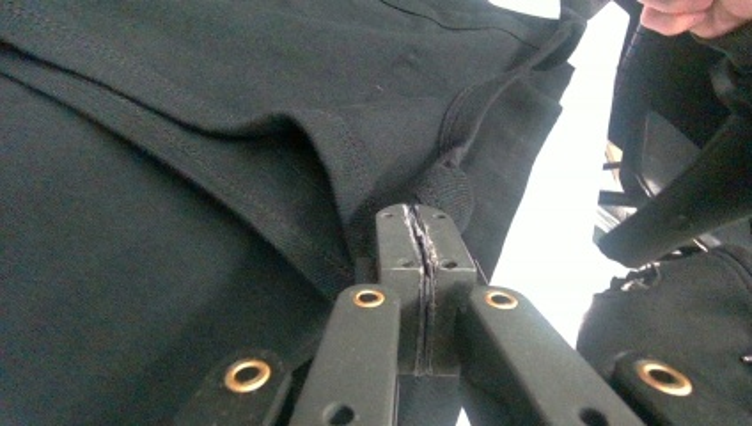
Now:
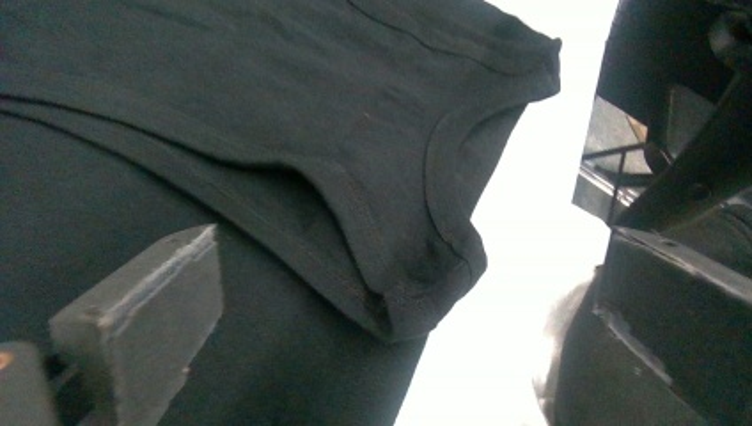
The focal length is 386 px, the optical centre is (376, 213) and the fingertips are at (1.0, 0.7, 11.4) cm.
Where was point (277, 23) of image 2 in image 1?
[286, 2]
